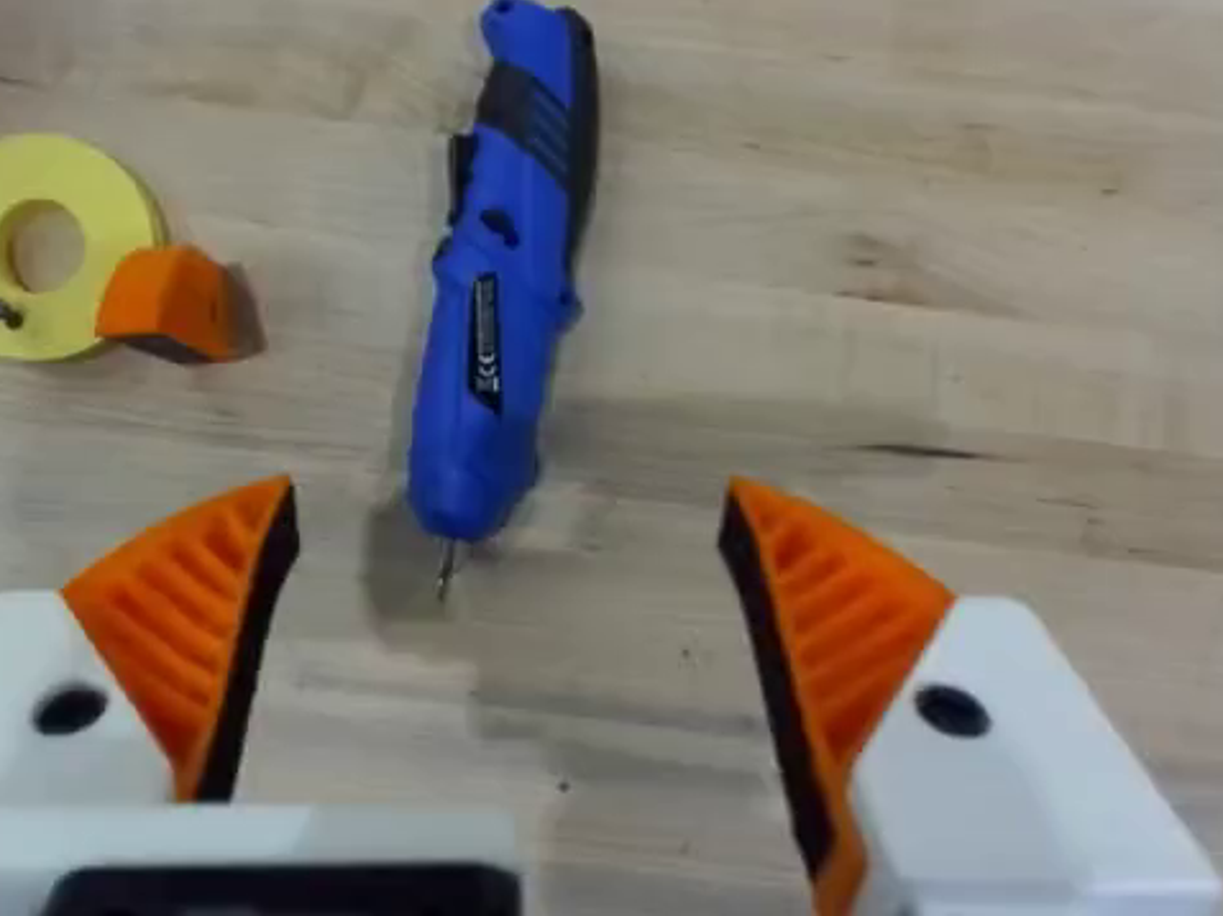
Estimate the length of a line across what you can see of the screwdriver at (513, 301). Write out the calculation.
True size ≈ 5.2 cm
Edge pixels: (434, 290), (573, 310)
Size in the image = √((573 − 434)² + (310 − 290)²) = 140 px
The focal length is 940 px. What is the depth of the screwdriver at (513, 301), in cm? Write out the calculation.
Distance from the camera = focal length × true size / size in the image = 940 × 5.2 / 140 = 34.9 cm
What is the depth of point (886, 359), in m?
0.380
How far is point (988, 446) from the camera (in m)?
0.380
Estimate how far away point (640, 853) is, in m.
0.374
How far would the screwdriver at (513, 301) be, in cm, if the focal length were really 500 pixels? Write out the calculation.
Distance from the camera = focal length × true size / size in the image = 500 × 5.2 / 140 = 18.6 cm
